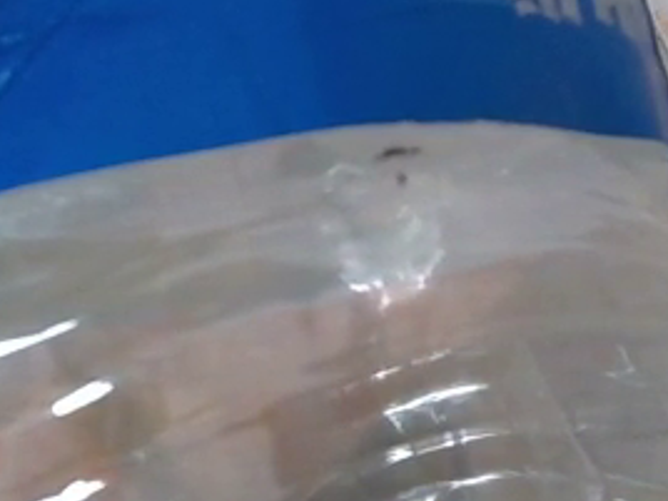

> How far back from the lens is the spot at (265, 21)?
6.7 cm
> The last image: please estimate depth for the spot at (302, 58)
6.8 cm
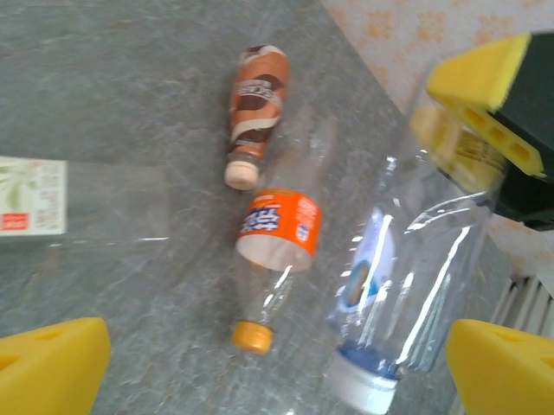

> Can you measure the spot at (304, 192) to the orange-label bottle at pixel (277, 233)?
5.5 cm
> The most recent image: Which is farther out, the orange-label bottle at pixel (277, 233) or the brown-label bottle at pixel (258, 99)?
the brown-label bottle
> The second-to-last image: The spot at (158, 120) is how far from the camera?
6.6 cm
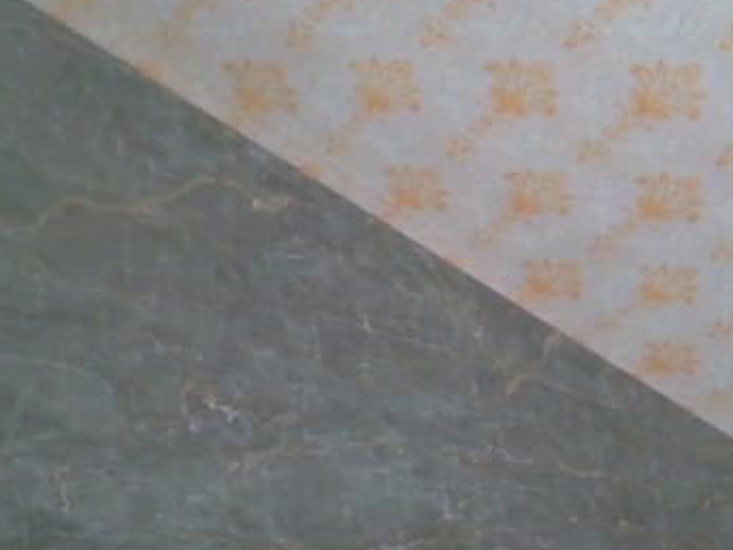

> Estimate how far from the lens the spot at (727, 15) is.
50.6 cm
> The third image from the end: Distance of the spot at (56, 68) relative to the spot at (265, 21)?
1.4 cm
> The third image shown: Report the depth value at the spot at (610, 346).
74.5 cm
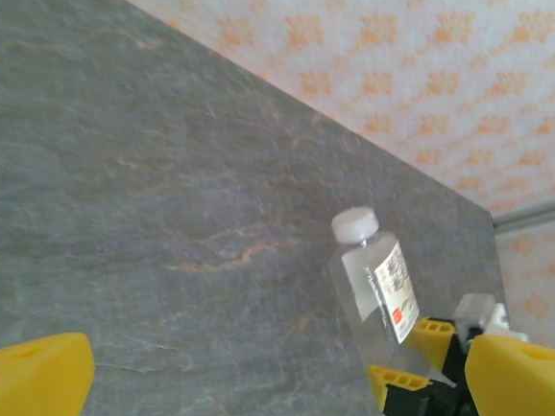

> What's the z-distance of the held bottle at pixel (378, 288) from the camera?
33.6 cm
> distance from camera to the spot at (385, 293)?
33.8 cm
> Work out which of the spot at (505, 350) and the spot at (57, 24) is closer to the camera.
the spot at (505, 350)
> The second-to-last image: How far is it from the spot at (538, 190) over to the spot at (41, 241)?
35.3 cm
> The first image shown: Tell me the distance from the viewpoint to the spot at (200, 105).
6.7 cm
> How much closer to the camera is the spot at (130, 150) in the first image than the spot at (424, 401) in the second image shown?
30.1 cm
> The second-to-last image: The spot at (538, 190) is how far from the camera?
63.4 cm
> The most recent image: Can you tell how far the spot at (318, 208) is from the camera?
55.4 cm
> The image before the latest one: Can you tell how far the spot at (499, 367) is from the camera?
66.7 cm
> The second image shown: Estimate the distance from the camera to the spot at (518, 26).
47.7 cm
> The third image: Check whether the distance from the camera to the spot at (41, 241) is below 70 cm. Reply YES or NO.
YES
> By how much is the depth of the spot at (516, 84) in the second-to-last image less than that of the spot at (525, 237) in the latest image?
30.9 cm
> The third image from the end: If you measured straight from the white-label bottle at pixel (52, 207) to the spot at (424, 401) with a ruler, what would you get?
40.2 cm
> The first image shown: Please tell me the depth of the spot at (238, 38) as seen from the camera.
6.7 cm
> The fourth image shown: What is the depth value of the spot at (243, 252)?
45.5 cm
